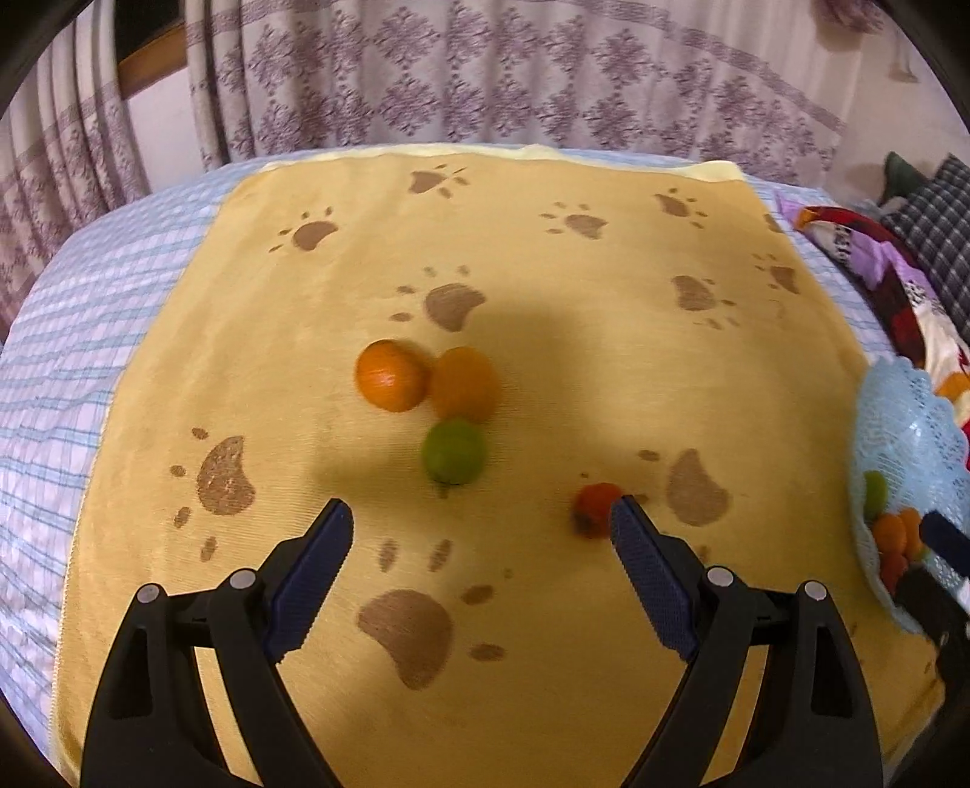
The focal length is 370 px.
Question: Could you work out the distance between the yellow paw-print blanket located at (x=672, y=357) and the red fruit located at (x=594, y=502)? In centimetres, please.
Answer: ~12.1 centimetres

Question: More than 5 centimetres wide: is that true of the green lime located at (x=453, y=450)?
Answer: no

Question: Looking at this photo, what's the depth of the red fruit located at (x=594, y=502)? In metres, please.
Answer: I'd say 0.155 metres.

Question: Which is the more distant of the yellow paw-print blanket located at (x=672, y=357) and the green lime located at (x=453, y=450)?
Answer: That would be the yellow paw-print blanket.

